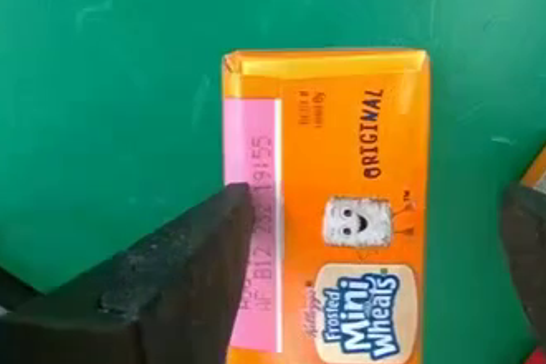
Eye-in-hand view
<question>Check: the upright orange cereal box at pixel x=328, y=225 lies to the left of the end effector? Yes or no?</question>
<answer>yes</answer>
